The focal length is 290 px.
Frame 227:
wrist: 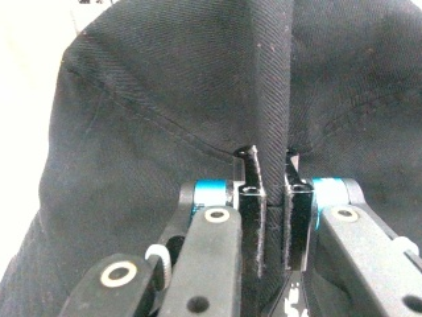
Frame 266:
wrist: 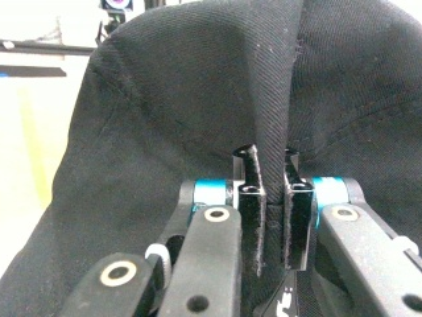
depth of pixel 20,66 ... 178.4 centimeters
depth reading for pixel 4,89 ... 157.7 centimeters
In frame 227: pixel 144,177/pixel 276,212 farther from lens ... pixel 144,177
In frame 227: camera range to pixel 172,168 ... 11.8 centimeters
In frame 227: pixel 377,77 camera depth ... 10.8 centimeters
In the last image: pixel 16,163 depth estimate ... 165.9 centimeters
